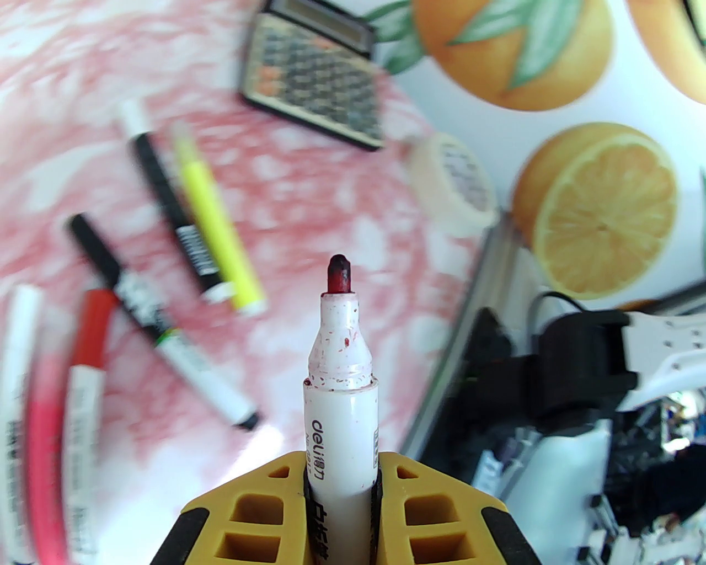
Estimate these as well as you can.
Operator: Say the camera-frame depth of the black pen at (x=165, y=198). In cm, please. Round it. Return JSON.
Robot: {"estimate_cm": 18}
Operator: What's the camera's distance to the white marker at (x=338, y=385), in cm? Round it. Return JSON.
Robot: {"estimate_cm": 7}
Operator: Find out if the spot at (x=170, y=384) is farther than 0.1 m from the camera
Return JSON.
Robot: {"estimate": true}
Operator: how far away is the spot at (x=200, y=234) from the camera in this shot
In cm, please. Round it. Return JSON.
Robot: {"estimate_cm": 19}
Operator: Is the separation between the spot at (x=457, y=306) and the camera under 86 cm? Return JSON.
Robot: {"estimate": true}
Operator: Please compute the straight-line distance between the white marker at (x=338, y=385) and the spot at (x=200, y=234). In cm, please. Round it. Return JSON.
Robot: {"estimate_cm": 16}
